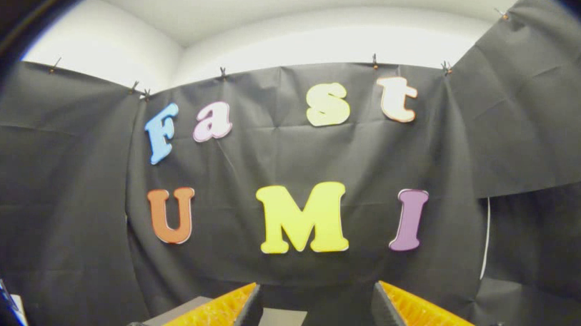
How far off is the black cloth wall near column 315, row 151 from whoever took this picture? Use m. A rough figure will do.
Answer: 0.92 metres.
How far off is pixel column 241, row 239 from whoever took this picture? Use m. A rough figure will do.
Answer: 0.93 metres.
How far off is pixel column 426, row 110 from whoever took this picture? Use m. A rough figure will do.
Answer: 0.87 metres.
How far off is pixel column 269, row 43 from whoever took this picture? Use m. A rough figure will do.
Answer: 1.45 metres.
